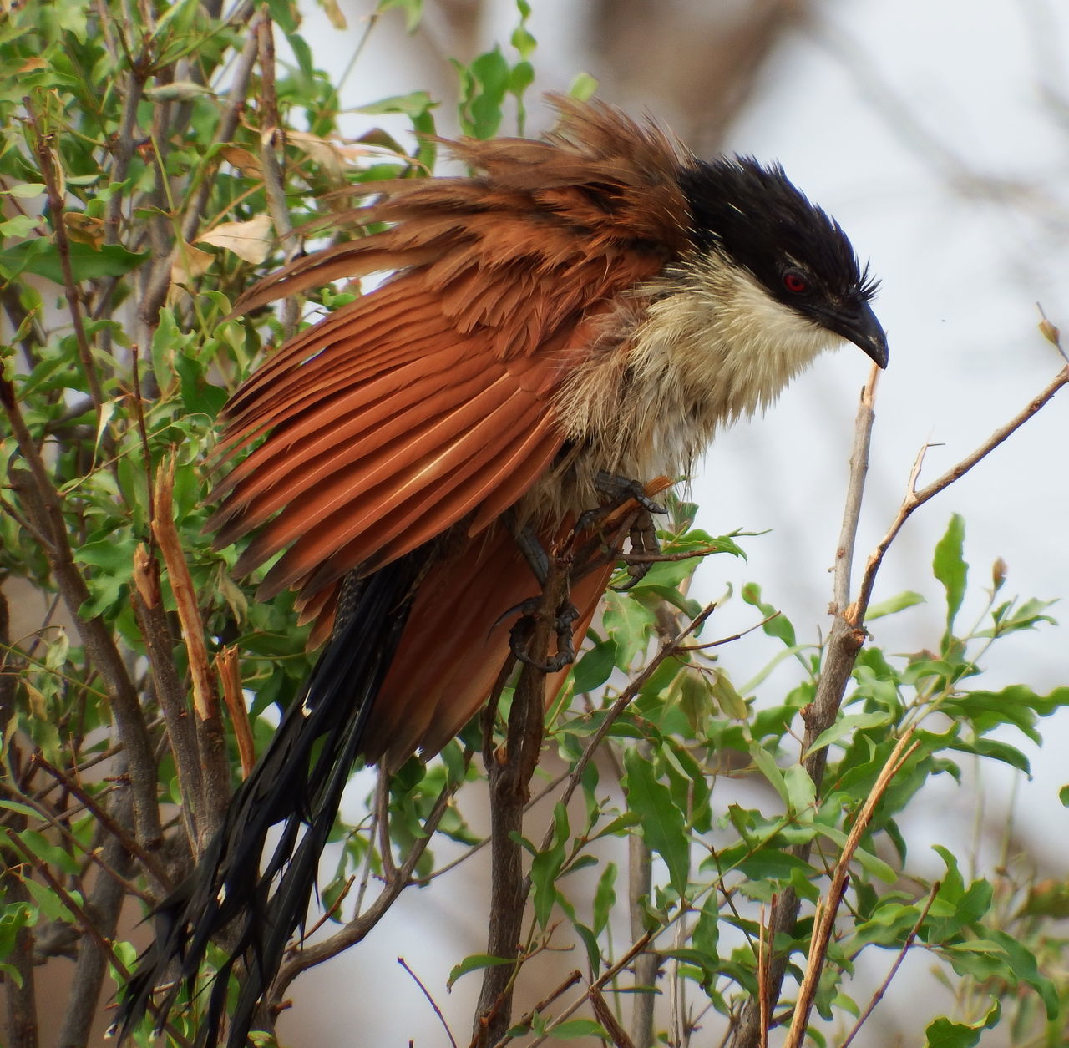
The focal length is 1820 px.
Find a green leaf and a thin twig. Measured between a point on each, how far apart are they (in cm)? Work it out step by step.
Green leaf: pixel (659, 818), depth: about 54.2 cm
Thin twig: pixel (197, 661), depth: about 52.4 cm
Difference in the image plane: about 14.3 cm
Depth difference = 54.2 - 52.4 = 1.8 cm
Straight-line distance = sqrt(difference in the image plane^2 + depth difference^2) = sqrt(14.3^2 + 1.8^2) = 14.4 cm
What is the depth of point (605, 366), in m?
0.606
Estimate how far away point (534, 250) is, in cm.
62.3
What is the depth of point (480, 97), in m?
0.682
